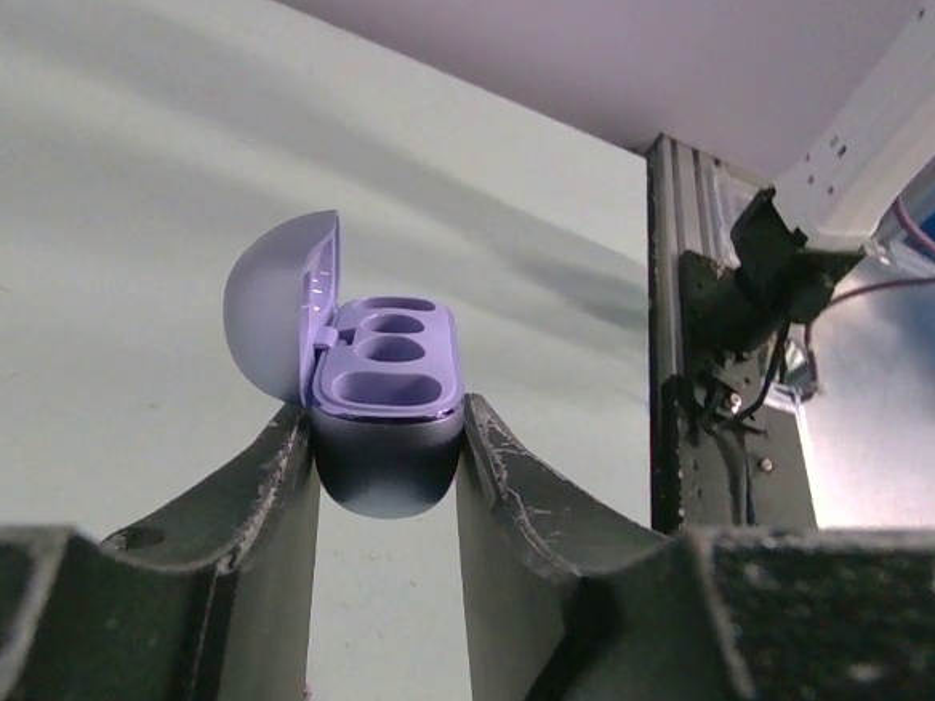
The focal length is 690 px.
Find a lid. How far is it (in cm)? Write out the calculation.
Pixel: (285, 277)
Opposite edges: (225, 296), (333, 310)
Size in the image = sqrt((333 - 225)^2 + (310 - 296)^2) = 109 px
Actual size ≈ 2.1 cm
Depth = focal length * actual size / size in the image = 690 * 2.1 / 109 = 13.3 cm
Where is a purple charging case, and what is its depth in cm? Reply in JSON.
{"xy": [356, 359], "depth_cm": 12.4}
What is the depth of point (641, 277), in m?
0.657
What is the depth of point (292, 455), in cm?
10.3
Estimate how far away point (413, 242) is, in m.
0.588
